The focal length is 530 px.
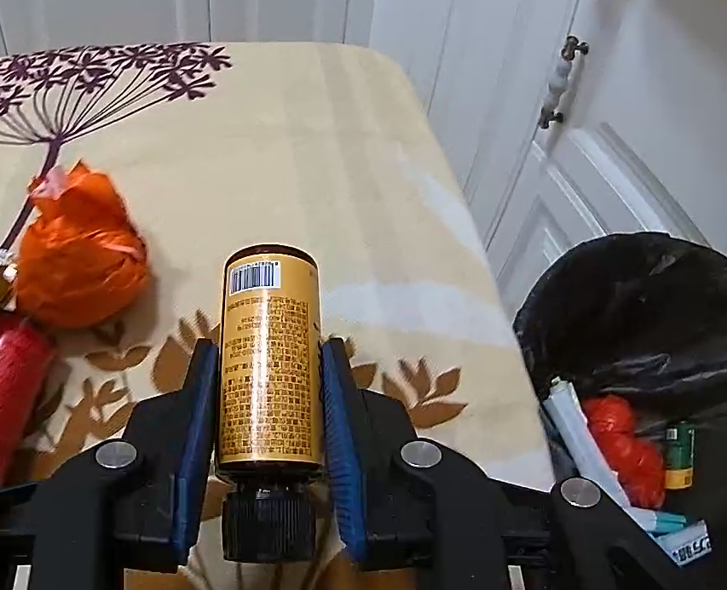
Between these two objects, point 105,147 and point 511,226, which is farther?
point 511,226

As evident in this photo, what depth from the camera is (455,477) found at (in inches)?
3.17

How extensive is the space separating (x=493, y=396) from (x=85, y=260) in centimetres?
12.6

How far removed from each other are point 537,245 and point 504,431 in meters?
0.56

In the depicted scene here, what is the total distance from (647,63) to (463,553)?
50.8 centimetres

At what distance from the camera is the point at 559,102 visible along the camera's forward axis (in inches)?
21.99

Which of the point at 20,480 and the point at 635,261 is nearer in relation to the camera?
the point at 20,480

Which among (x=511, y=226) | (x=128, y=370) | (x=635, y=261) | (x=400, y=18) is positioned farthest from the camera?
(x=400, y=18)

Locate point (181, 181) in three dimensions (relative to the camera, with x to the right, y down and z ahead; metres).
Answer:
(-0.072, -0.045, 0.197)

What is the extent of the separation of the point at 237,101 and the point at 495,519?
0.726 feet

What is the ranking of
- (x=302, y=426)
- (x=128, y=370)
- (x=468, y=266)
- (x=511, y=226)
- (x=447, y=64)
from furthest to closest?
(x=447, y=64) → (x=511, y=226) → (x=468, y=266) → (x=128, y=370) → (x=302, y=426)

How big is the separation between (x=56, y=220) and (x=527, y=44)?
2.020 ft

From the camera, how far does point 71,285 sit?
0.13 m

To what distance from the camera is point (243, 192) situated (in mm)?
197

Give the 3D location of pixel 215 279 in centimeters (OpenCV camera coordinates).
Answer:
(-4.9, -0.5, 17.1)

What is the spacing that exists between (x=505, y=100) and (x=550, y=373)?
439 millimetres

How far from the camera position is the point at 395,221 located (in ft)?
0.65

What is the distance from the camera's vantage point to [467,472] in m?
0.08

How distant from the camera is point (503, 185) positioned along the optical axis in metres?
0.72

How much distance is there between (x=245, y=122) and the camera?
225 mm

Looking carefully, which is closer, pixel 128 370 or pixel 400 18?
pixel 128 370

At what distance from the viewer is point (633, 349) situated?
378 millimetres

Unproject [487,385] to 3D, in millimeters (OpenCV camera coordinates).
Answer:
(39, 28, 160)
